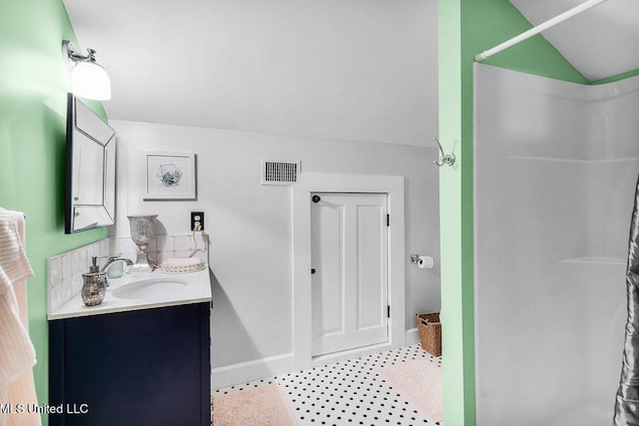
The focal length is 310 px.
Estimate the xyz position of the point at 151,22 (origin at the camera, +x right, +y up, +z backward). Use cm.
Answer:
(-80, 91, -145)

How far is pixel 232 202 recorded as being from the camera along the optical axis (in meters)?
2.36

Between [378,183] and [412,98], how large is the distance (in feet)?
2.66

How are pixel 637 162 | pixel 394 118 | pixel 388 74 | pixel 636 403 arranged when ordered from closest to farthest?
1. pixel 636 403
2. pixel 637 162
3. pixel 388 74
4. pixel 394 118

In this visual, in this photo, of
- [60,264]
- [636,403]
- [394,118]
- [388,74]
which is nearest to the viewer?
[636,403]

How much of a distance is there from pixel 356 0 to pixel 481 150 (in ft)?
3.00

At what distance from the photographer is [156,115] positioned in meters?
2.09

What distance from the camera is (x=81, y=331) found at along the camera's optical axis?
1.24 meters

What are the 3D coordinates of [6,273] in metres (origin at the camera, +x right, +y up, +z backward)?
(-0.67, -0.13, -0.65)

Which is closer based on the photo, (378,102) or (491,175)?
(491,175)

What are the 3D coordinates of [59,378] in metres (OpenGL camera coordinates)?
(-1.02, -0.65, -1.20)

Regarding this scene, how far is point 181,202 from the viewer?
223 centimetres

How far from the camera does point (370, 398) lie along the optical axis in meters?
2.13

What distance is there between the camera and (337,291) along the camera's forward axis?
2737 mm

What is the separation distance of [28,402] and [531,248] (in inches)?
73.2

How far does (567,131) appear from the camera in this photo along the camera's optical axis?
154 centimetres

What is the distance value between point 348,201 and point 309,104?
94 cm

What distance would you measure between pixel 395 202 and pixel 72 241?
7.81 ft

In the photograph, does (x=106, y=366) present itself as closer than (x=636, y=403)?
No

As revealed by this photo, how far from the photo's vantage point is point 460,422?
1315 millimetres

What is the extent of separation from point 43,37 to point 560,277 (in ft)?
8.12

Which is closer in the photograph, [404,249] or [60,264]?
[60,264]

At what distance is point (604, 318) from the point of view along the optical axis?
1599 millimetres
